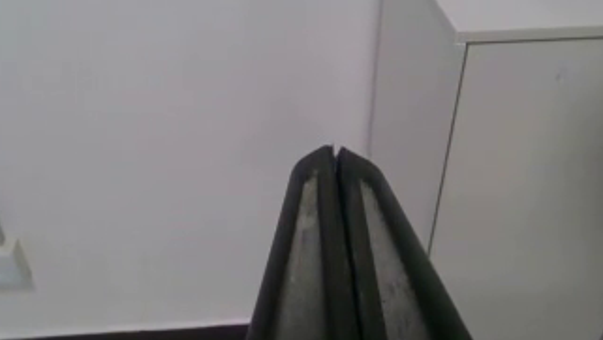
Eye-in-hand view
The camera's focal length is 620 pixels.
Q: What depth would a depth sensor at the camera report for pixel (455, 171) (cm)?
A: ~54.5 cm
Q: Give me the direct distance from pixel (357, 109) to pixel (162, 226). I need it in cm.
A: ~35.0 cm
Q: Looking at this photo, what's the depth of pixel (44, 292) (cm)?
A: ~101.1 cm
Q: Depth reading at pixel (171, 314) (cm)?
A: ~108.2 cm
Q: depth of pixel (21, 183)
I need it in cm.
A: ~86.6 cm
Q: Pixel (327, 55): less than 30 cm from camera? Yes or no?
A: No
